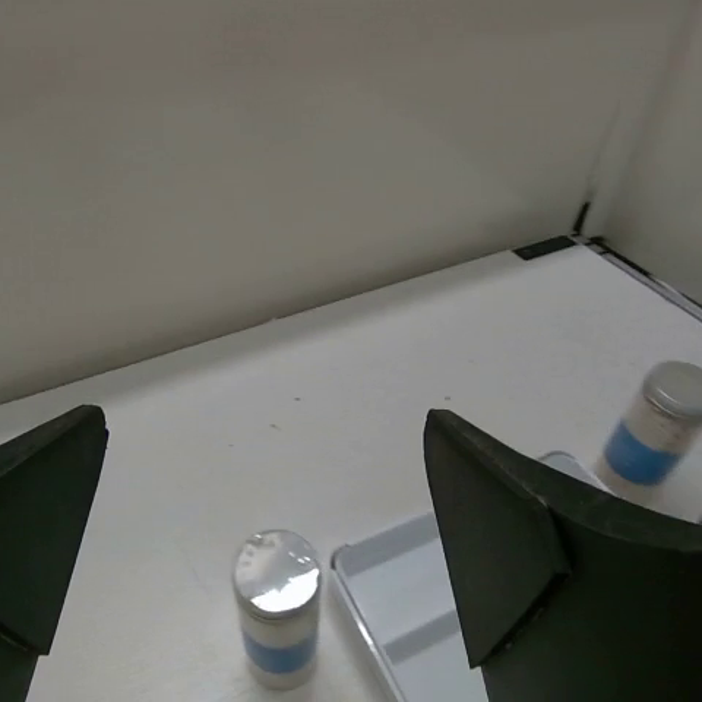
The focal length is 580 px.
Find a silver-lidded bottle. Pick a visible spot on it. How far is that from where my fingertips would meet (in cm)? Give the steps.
Where the fingertips would meet: pixel (260, 421), depth ~ 14.9 cm
Silver-lidded bottle: pixel (278, 571), depth ~ 36.9 cm
Forward = object depth - fingertip depth = 36.9 - 14.9 = 22.0 cm
Right of the fingertips ~ 0.4 cm
Down from the fingertips ~ 12.1 cm
Distance = sqrt(forward**2 + right**2 + down**2) = sqrt(22.0**2 + 0.4**2 + 12.1**2) = 25.1 cm
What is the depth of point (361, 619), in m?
0.451
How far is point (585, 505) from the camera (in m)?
0.083
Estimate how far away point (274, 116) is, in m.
0.608
